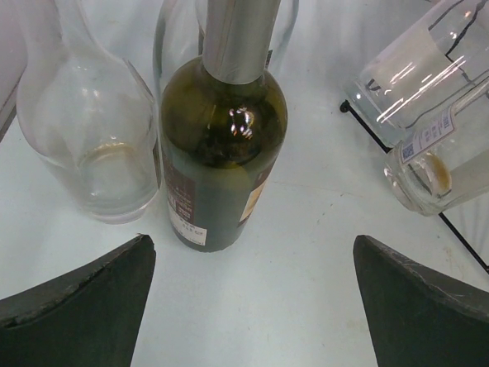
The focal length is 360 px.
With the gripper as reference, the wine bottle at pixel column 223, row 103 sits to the left.
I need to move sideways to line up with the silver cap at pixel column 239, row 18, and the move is 0.3 centimetres left.
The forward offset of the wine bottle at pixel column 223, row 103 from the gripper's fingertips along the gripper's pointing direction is 6.2 centimetres.
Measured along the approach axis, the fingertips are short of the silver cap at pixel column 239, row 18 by 5.0 centimetres.
